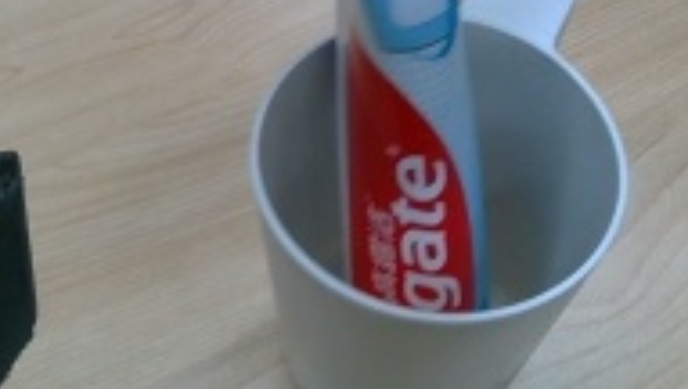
Is the toothpaste tube @ <412, 45> or the white cup @ <408, 372> the nearer one? -> Should be the toothpaste tube.
How do point <603, 138> and point <171, 138> compare, which is closer to the camera? -> It's point <603, 138>.
Depth comparison between point <160, 88> and point <506, 106>: which is farther? -> My answer is point <160, 88>.
Depth to point <542, 189>, please. -> Somewhere near 19.8 centimetres.
